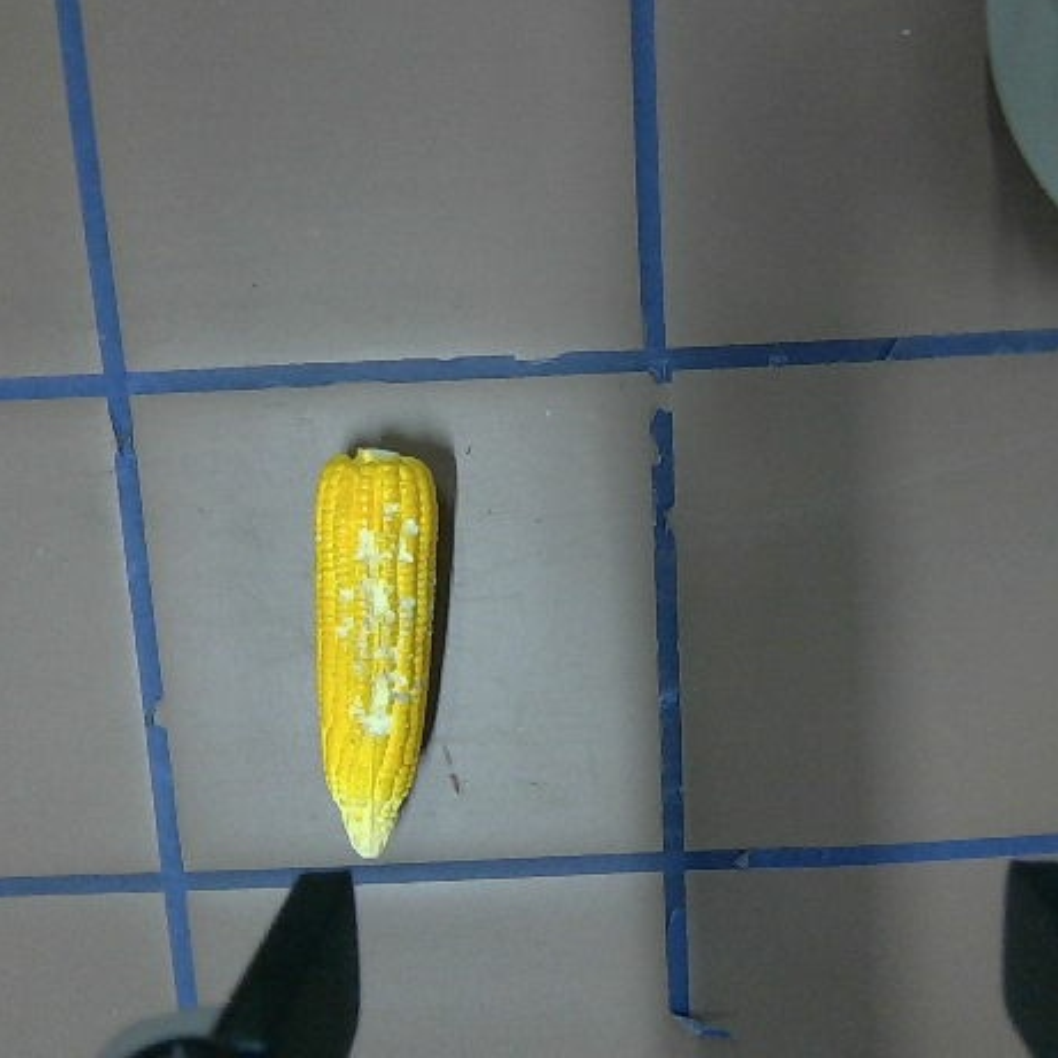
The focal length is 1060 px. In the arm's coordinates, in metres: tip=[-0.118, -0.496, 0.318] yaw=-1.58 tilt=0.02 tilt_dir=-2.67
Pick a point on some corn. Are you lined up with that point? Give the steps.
Corn: pixel (377, 494)
Spot straight below the gripper: (615, 544)
Offset right in the image ≈ -0.098 m
Offset up in the image ≈ 0.030 m
Image right, in the arm's axes = (cos(yaw), sin(yaw)) = (cos(-1.58), sin(-1.58)) = (-0.009, -1.000)
Image up, in the arm's axes = (-sin(yaw), cos(yaw)) = (1.000, -0.009)
Move = offset right * image right + offset up * image up = -0.098 * (-0.009, -1.000) + 0.030 * (1.000, -0.009) = (0.031, 0.098) m
New position = tip + move = (-0.118, -0.496) + (0.031, 0.098) = (-0.087, -0.398) m
Length of the move = sqrt(0.031^2 + 0.098^2) = 0.103 m
Lined up (within 0.02 m)? 0.103 >= 0.02, so no
